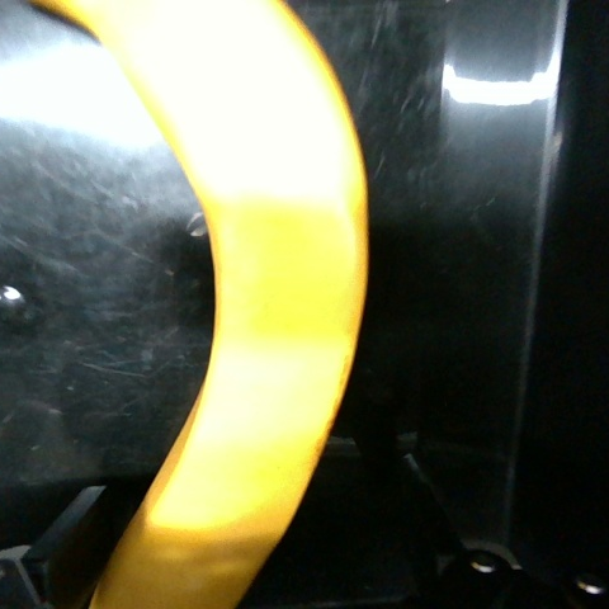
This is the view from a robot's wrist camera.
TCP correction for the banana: left 0.0 cm, up 11.2 cm
